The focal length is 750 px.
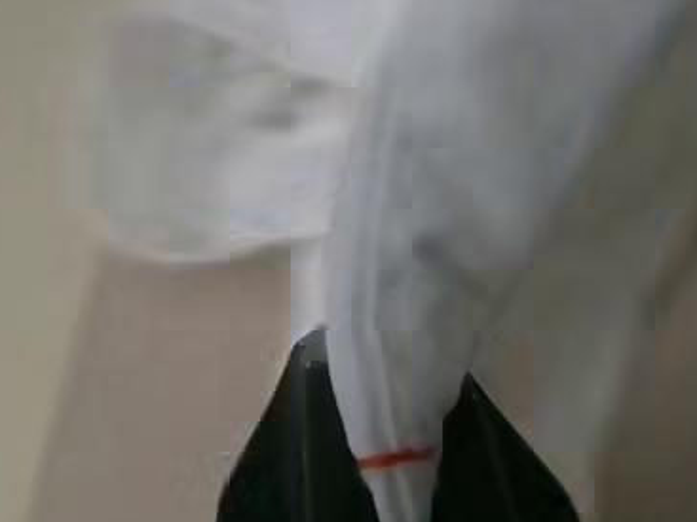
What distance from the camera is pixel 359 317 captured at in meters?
0.070

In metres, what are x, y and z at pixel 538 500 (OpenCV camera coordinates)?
(0.016, 0.021, 0.064)

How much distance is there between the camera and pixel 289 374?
6.9cm

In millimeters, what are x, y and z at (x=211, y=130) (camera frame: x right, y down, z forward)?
(-41, -39, 221)

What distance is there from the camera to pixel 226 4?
221 mm

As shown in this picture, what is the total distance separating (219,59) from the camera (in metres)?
0.221

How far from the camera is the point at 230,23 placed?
0.719 feet

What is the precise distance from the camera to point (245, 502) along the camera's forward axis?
62 millimetres

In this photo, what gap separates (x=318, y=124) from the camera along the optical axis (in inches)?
7.95

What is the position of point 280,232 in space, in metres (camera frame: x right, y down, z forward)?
(-0.019, -0.008, 0.208)

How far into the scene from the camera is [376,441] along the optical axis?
6.6cm

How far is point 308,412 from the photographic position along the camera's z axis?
2.61 inches
